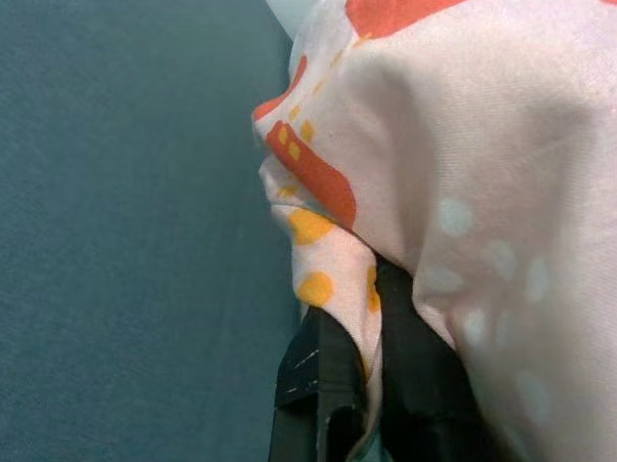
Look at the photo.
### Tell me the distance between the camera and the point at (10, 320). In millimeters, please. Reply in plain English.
The camera is 178 mm from the point at (10, 320).

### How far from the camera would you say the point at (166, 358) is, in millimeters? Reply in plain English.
It's roughly 234 mm from the lens.

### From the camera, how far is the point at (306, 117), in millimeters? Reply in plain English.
Its depth is about 89 mm.

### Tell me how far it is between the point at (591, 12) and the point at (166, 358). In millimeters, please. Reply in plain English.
~235 mm

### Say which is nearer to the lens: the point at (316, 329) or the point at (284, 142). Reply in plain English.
The closer one is the point at (316, 329).

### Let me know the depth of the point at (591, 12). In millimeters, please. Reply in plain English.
Close to 55 mm.

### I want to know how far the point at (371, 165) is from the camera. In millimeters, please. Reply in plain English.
Somewhere near 81 mm.

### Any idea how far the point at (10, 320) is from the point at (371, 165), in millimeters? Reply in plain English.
Around 176 mm, point to point.

